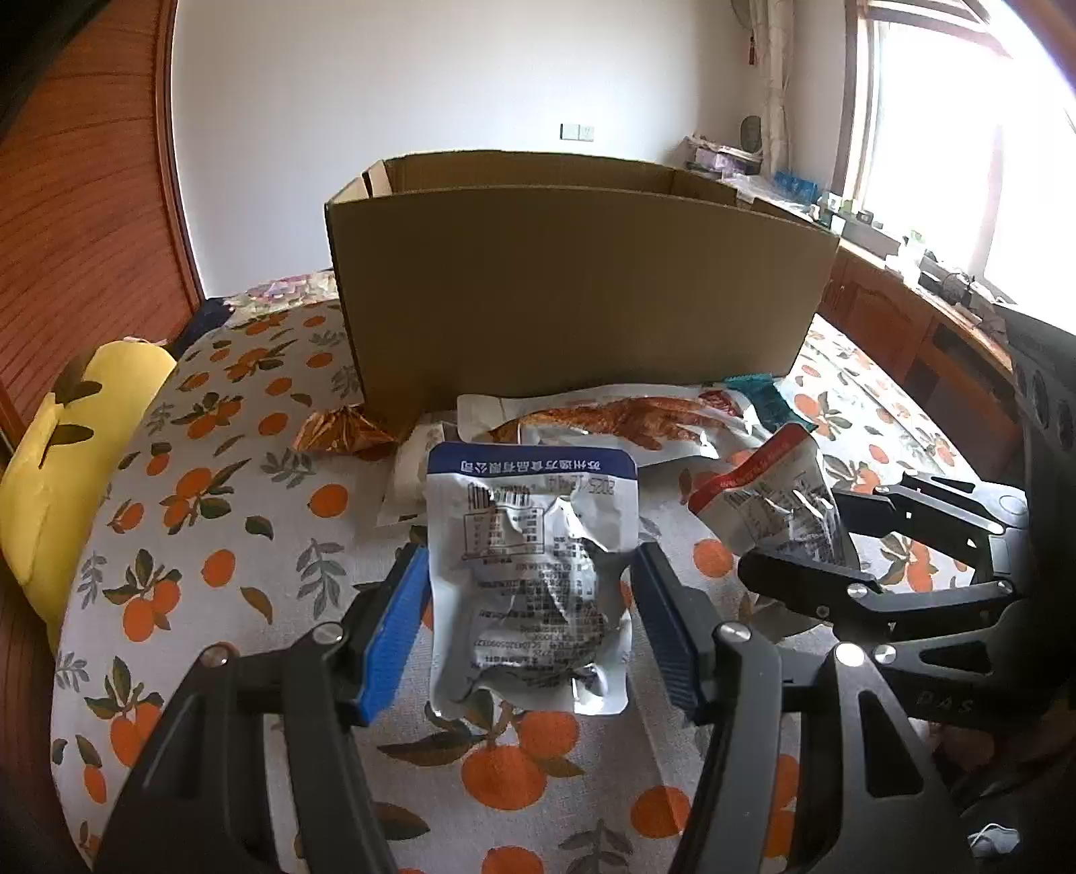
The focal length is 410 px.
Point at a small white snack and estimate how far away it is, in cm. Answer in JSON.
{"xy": [532, 529], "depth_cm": 11.3}
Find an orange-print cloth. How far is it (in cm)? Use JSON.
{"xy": [226, 535], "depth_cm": 15.8}
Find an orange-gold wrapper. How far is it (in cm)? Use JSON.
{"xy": [345, 432], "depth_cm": 19.5}
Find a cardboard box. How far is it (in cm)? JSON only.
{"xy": [513, 274], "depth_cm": 17.7}
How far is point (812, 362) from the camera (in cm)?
30.6
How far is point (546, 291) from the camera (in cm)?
18.7
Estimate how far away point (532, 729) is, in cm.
11.5
